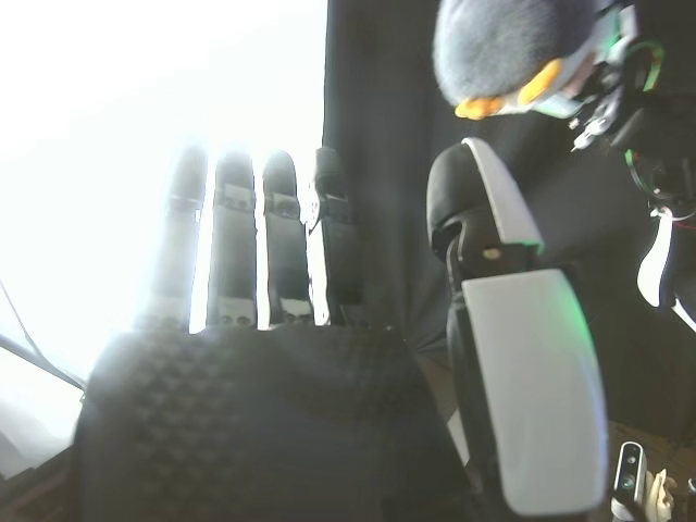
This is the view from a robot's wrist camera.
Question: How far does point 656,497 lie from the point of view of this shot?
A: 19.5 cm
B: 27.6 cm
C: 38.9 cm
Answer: B

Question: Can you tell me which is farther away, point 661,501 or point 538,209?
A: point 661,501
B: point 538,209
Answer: B

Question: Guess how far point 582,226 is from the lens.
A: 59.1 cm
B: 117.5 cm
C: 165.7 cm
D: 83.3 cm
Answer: A

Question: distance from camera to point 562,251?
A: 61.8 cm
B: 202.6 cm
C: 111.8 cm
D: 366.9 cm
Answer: A

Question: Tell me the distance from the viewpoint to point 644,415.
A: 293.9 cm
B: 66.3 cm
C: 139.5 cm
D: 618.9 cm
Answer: B

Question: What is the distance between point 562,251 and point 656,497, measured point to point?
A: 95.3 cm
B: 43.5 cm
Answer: B

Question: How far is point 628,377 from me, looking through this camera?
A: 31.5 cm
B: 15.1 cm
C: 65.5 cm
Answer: C

